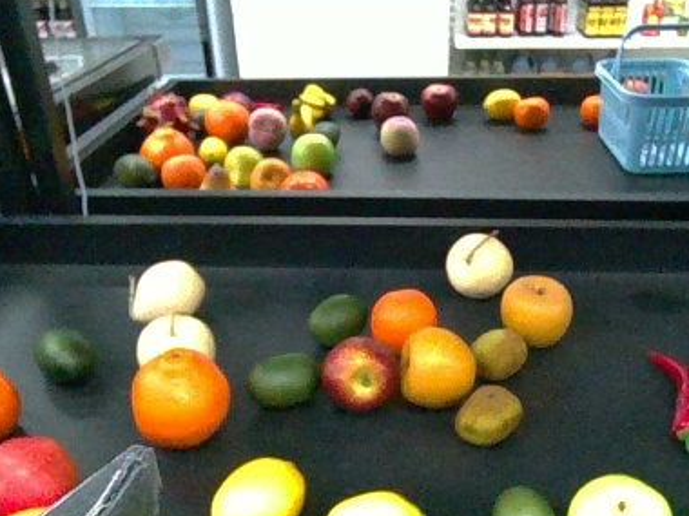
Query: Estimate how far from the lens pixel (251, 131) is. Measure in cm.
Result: 162.5 centimetres.
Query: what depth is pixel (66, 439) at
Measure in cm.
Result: 74.7 centimetres.
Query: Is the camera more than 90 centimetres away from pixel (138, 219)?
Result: Yes.
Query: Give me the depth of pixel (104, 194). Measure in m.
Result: 1.173 metres.
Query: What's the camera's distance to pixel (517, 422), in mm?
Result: 708 millimetres.
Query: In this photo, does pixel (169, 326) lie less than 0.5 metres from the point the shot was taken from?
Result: No.
